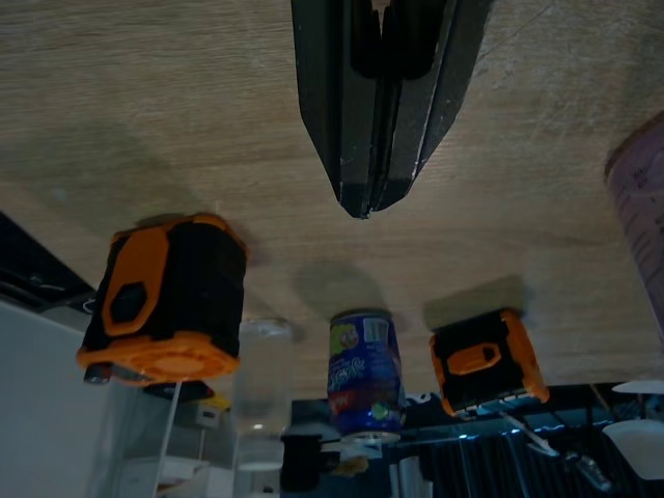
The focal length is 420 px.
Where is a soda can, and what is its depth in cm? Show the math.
Position in the image: (365, 388)
Edge pixels: (366, 310), (366, 442)
Size in pixels = 442 − 310 = 132 px
True size ≈ 10.5 cm
Depth = focal length × true size ÷ size in pixels = 420 × 10.5 ÷ 132 = 33.4 cm
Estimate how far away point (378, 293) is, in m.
0.341
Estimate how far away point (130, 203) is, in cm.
23.4
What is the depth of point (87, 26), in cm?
15.1
